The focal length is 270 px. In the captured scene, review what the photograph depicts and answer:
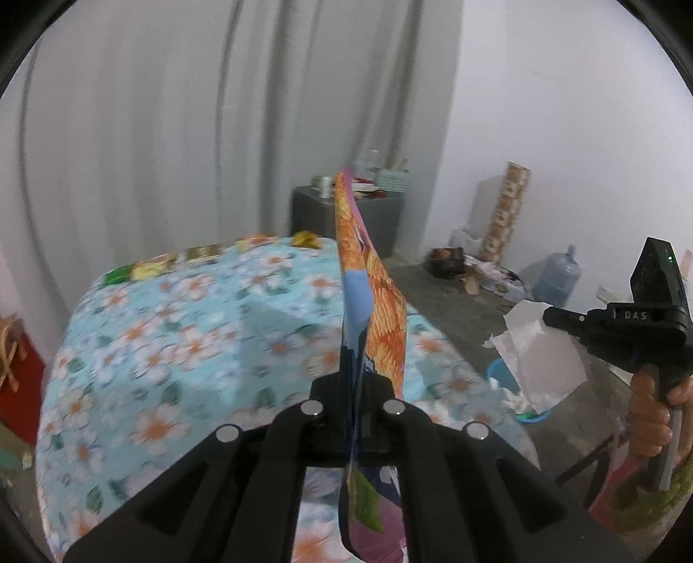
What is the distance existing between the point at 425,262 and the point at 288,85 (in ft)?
4.21

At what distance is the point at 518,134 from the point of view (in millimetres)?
1286

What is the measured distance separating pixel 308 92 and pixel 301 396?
1.33 meters

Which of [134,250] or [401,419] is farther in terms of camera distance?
[134,250]

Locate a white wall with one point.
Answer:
[563,108]

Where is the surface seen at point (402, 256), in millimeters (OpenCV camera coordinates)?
(355, -227, 1670)

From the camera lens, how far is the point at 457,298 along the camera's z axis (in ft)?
4.38

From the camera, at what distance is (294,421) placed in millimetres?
70

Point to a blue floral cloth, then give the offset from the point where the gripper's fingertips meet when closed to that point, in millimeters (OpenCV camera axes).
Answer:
(182, 342), offset (-208, 30, 158)

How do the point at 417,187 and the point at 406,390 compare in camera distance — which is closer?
the point at 406,390

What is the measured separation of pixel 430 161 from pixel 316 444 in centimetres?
158.0

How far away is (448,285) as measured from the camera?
1.44 meters

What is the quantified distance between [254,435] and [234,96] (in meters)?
1.22

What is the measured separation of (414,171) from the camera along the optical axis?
1.45 metres

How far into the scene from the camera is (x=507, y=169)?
1.29 meters

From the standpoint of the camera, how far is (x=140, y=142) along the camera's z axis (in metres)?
0.70

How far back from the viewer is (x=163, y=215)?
0.93 meters

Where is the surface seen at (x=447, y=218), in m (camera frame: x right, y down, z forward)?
(0.673, -0.485, 1.642)

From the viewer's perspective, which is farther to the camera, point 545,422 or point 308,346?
point 545,422

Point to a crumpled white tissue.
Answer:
[542,351]
